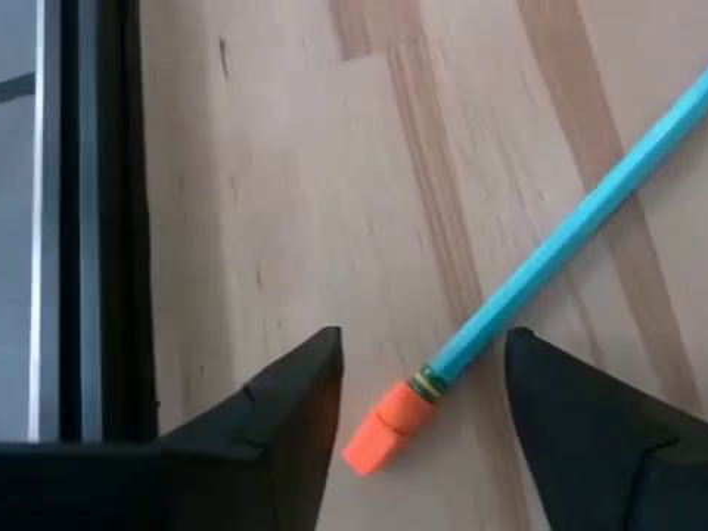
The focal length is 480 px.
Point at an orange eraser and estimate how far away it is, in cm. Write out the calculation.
Position in the image: (400, 413)
Edge pixels: (351, 465), (418, 394)
Apparent size = √((418 - 351)² + (465 - 394)²) = 98 px
Real size ≈ 2.4 cm
Depth = focal length · real size / apparent size = 480 · 2.4 / 98 = 11.8 cm
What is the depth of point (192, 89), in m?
0.152
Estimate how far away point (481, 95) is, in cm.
13.1
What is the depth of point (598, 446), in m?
0.069
